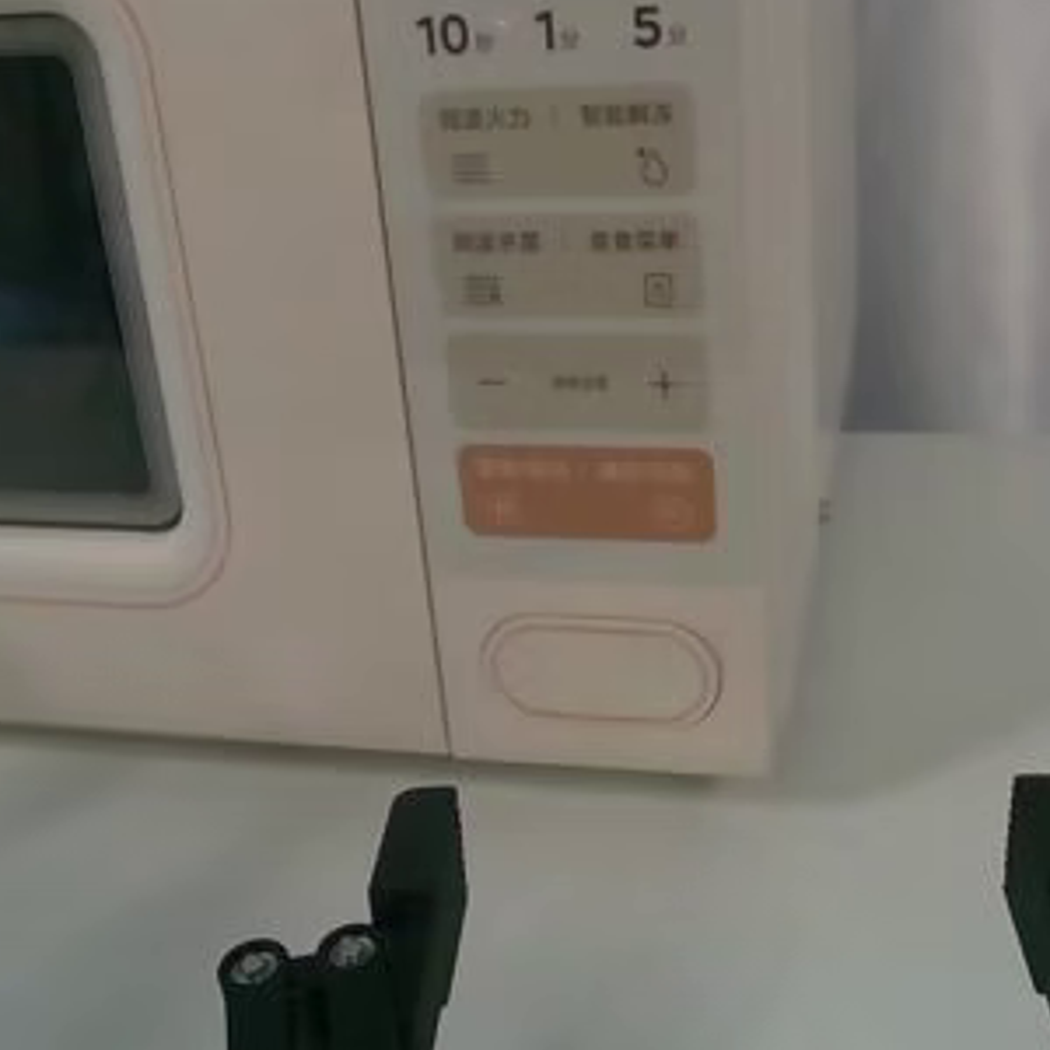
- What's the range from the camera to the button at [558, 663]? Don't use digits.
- Thirty-three centimetres
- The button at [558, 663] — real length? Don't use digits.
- Six centimetres
